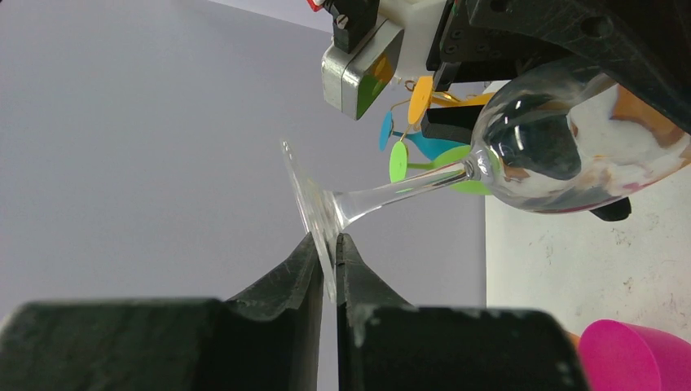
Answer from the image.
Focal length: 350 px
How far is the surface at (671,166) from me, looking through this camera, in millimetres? roughly 144 mm
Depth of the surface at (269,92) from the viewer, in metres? roughly 0.863 m
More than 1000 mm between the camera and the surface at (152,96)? no
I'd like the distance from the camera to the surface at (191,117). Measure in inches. roughly 31.2 in
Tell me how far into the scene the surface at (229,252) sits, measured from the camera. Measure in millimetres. roughly 721 mm
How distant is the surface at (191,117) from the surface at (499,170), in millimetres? roughly 780 mm
